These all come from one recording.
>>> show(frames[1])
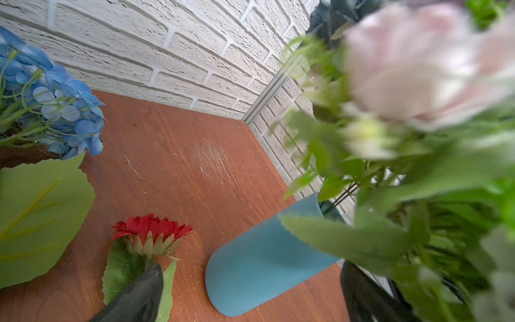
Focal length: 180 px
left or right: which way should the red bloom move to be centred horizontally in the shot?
right
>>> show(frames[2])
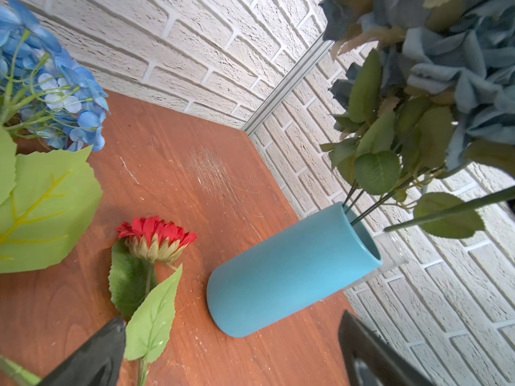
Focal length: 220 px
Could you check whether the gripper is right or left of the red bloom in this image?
right
